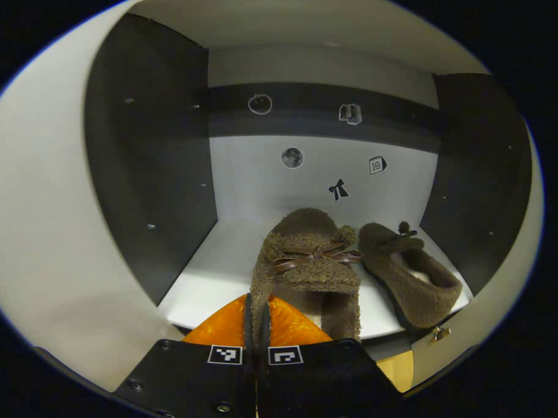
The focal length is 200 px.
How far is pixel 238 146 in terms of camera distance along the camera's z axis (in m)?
0.326

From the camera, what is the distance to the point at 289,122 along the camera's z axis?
0.309m

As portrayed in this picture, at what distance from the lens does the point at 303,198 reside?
14.90 inches

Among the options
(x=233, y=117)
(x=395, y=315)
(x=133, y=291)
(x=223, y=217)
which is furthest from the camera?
(x=223, y=217)

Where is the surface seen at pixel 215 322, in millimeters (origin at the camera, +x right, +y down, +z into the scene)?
(-36, 76, 91)

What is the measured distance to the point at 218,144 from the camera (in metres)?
0.325

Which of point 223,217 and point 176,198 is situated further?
point 223,217

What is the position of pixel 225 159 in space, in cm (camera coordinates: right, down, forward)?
(-9.7, -10.4, 33.9)

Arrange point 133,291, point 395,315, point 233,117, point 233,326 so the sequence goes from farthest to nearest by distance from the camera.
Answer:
point 233,117 > point 395,315 > point 133,291 > point 233,326

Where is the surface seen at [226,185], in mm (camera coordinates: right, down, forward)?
(-102, -53, 363)

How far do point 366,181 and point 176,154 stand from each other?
344 millimetres

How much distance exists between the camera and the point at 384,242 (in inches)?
10.53

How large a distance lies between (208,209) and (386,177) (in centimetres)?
36.9

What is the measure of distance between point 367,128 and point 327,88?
11.2 centimetres

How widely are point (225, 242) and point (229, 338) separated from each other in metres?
0.305

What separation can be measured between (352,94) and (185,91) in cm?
28.3

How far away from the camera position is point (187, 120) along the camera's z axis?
23.7 cm

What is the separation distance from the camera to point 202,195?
32.8 cm

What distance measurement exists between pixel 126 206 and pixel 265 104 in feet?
0.916

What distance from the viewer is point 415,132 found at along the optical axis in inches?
12.24

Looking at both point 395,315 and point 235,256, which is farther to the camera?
point 235,256

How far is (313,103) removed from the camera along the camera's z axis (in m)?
0.292

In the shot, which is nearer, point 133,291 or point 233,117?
point 133,291
